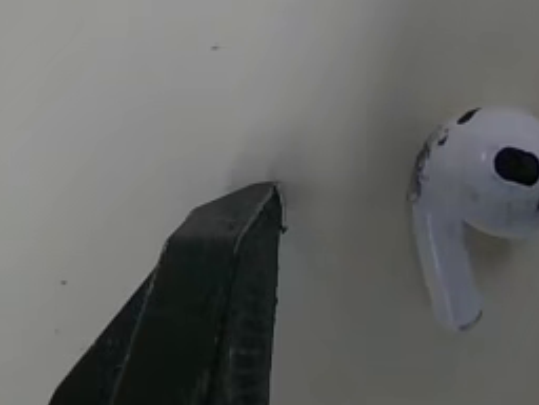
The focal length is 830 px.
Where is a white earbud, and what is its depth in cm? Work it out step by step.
Location: (483, 184)
Endpoints: (421, 271), (534, 119)
Apparent size = √((534 - 421)² + (271 - 119)²) = 189 px
Physical size ≈ 2.3 cm
Distance from the camera = focal length · physical size / apparent size = 830 · 2.3 / 189 = 10.1 cm
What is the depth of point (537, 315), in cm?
10.5
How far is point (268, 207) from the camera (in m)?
0.09
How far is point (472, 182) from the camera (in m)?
0.10
